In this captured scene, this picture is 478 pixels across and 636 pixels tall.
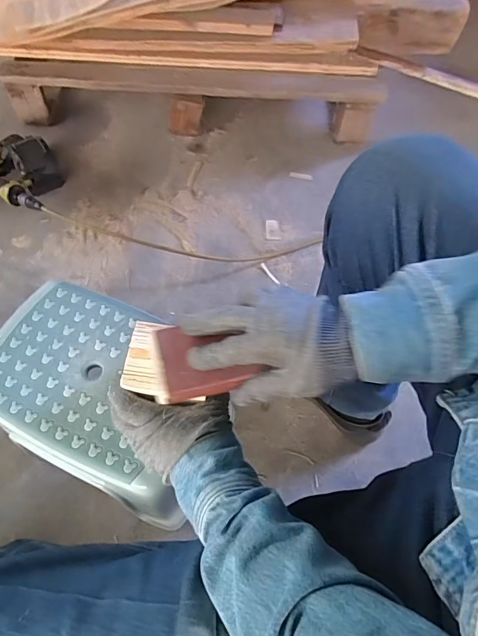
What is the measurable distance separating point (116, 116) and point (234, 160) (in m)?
0.381

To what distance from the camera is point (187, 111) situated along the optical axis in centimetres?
108.3

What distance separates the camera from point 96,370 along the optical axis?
0.513 metres

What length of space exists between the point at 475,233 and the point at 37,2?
87.8cm

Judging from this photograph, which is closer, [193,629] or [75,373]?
[193,629]

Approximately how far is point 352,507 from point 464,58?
146.9 cm

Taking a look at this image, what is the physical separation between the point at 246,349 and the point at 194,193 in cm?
80.6

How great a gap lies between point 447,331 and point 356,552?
22.0 centimetres

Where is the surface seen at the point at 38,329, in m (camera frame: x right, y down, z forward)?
(-0.280, 0.018, 0.531)

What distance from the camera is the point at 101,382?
0.504m

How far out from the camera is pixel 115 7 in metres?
0.751

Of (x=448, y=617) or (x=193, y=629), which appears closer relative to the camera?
(x=448, y=617)

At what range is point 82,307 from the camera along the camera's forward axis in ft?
1.818

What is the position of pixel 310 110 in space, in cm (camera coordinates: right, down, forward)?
(18.5, -56.0, 116.2)

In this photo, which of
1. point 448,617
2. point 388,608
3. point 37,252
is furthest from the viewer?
point 37,252

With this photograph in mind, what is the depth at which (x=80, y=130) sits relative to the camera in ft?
3.653

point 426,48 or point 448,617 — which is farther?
point 426,48

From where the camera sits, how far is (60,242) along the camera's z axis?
94.7 centimetres

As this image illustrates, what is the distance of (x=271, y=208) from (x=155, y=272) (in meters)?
0.345

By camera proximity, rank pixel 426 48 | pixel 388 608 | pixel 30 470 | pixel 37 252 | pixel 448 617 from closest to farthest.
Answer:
pixel 388 608 → pixel 448 617 → pixel 30 470 → pixel 37 252 → pixel 426 48

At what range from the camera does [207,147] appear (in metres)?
1.143

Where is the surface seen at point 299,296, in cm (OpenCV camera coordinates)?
(5.7, -1.9, 40.3)

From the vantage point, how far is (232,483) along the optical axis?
359 millimetres
